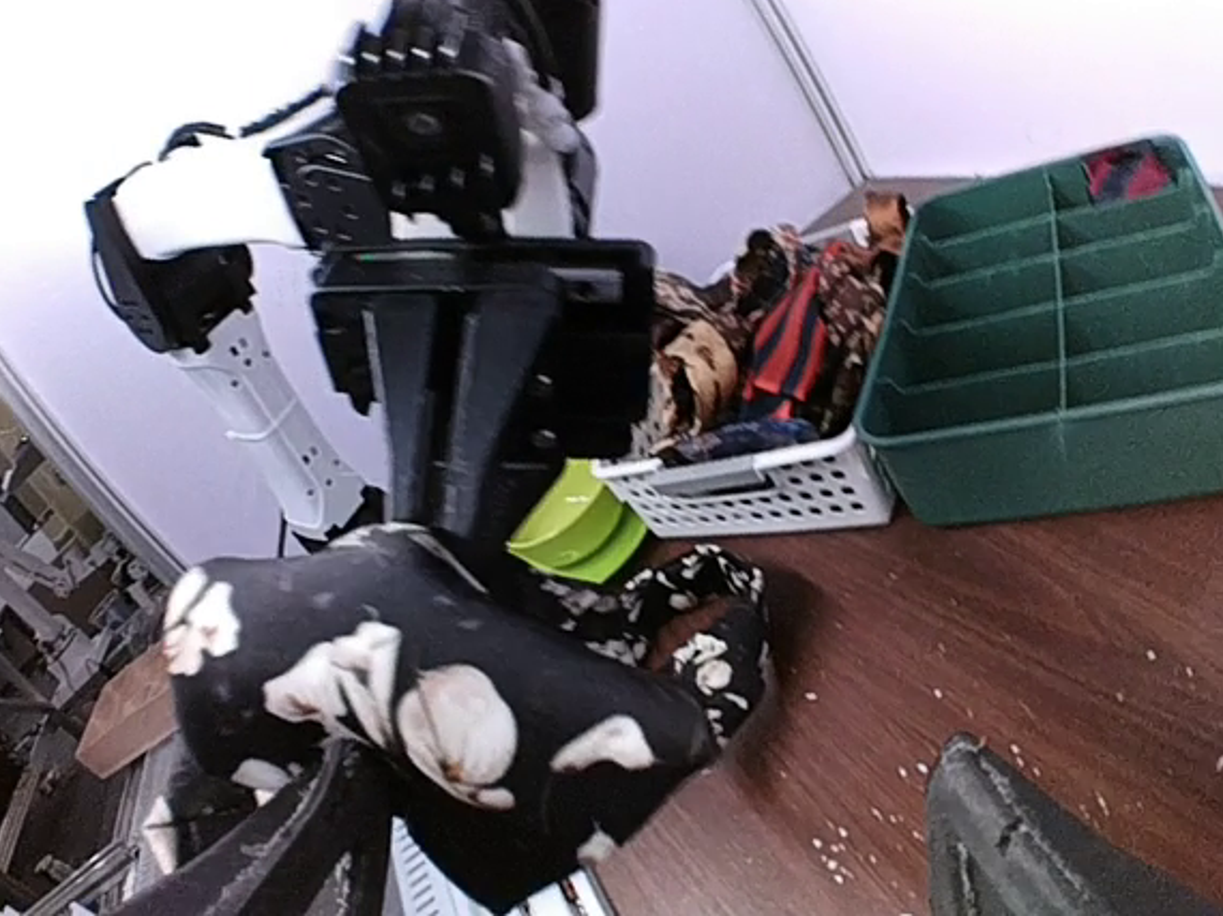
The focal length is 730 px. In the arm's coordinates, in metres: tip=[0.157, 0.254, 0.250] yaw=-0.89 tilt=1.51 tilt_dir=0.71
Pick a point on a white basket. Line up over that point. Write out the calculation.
White basket: at (771, 492)
Going straight down, the gripper lands at: (653, 786)
Error right in the image ≈ -0.020 m, after correcting for the viewing angle (in raw pixels, the point is right of the landing spot)
Error up in the image ≈ 0.319 m
Image right, in the arm's axes = (cos(yaw), sin(yaw)) = (cos(-0.89), sin(-0.89)) = (0.629, -0.777)
Image up, in the arm's axes = (-sin(yaw), cos(yaw)) = (0.777, 0.629)
Move = error right × image right + error up × image up = -0.020 × (0.629, -0.777) + 0.319 × (0.777, 0.629) = (0.235, 0.216) m
Target = tip + move = (0.157, 0.254) + (0.235, 0.216) = (0.392, 0.470) m
Length of the move = √(0.235² + 0.216²) = 0.319 m
Lined up before moving (within 0.02 m)? 0.319 ≥ 0.02, so no
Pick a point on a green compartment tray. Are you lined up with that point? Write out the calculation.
Green compartment tray: at (1061, 316)
Going straight down, the gripper lands at: (653, 786)
Error right in the image ≈ 0.191 m
Error up in the image ≈ 0.305 m
Image right, in the arm's axes = (cos(yaw), sin(yaw)) = (cos(-0.89), sin(-0.89)) = (0.629, -0.777)
Image up, in the arm's axes = (-sin(yaw), cos(yaw)) = (0.777, 0.629)
Move = error right × image right + error up × image up = 0.191 × (0.629, -0.777) + 0.305 × (0.777, 0.629) = (0.357, 0.043) m
Target = tip + move = (0.157, 0.254) + (0.357, 0.043) = (0.514, 0.297) m
Length of the move = √(0.357² + 0.043²) = 0.360 m
Lined up (within 0.02 m)? 0.360 ≥ 0.02, so no
